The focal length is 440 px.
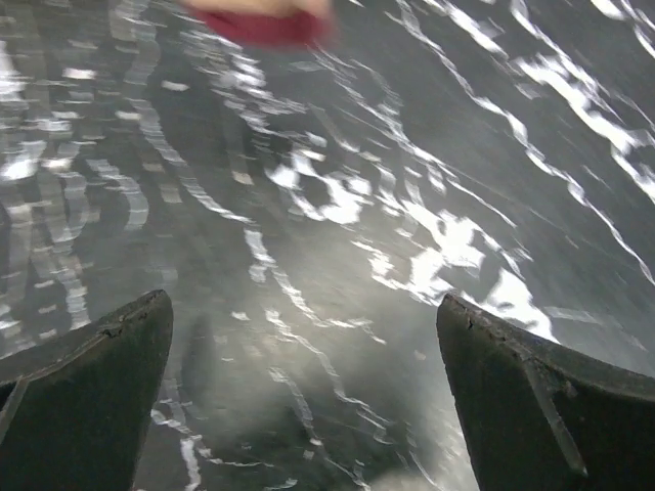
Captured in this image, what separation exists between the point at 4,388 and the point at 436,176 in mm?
182

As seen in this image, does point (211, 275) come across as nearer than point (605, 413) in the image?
No

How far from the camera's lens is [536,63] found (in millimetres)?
227

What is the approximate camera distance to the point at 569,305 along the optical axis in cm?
19.3

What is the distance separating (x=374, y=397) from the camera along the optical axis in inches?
7.07

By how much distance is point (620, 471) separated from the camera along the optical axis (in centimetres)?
6.4

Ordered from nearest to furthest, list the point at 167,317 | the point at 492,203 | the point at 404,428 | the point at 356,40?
the point at 167,317 < the point at 404,428 < the point at 492,203 < the point at 356,40

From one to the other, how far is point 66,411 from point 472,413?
0.321 feet

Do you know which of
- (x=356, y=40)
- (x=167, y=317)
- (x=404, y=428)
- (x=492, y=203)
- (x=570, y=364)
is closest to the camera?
(x=570, y=364)

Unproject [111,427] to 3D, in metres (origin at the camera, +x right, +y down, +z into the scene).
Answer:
(-0.051, 0.043, 0.101)

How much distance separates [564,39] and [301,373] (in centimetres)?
21.4

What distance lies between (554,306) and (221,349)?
143 millimetres

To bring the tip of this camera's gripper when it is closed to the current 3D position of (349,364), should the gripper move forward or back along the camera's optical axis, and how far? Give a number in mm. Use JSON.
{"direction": "forward", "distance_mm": 34}

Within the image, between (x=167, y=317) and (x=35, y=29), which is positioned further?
(x=35, y=29)

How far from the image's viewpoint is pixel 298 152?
0.684ft

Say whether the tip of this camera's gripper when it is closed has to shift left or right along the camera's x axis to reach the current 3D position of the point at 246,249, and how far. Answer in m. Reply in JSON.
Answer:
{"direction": "left", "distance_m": 0.028}

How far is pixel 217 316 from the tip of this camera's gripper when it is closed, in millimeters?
55

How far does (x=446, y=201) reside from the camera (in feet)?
0.67

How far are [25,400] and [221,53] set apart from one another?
0.20 meters

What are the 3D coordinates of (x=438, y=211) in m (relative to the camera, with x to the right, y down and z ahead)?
(0.050, -0.016, 0.203)

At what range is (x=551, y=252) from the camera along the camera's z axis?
199mm

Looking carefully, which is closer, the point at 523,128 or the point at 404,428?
the point at 404,428

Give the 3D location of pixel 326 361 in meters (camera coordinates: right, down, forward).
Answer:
(0.000, 0.048, 0.183)

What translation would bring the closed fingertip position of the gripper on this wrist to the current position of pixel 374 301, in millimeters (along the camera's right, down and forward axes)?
(28, 5, 41)

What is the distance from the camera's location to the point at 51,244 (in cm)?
19.2

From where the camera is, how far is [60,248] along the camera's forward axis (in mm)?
192

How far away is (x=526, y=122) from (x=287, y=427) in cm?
17.9
